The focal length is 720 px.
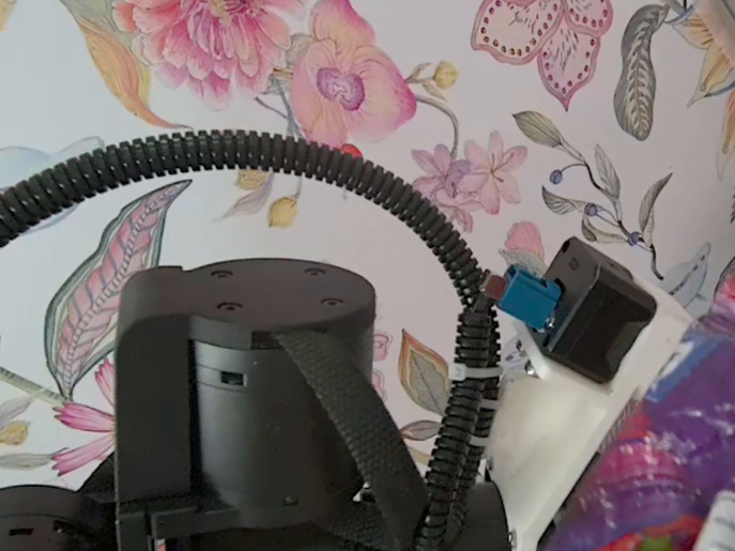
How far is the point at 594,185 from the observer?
0.62 m

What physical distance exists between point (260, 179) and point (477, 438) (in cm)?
36.5

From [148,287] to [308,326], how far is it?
47mm

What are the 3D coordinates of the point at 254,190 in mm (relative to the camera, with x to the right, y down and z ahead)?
(-73, -55, 557)

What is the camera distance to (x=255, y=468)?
0.656ft

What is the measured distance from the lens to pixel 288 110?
550mm

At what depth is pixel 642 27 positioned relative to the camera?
59.4 cm

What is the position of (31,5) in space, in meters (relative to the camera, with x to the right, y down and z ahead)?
(-0.190, -0.148, 0.504)

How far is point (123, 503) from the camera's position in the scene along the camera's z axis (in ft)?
0.67

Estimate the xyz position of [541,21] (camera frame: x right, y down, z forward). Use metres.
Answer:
(0.143, -0.189, 0.574)

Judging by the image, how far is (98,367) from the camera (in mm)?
563

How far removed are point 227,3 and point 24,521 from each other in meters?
0.37

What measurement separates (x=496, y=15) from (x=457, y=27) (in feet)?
0.11

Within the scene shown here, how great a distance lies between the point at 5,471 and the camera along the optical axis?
1.861ft

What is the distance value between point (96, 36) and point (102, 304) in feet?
0.53

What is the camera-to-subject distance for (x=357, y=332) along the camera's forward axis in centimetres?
20.6

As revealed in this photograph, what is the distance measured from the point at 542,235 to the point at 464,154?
98 millimetres

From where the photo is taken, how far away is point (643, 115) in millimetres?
612
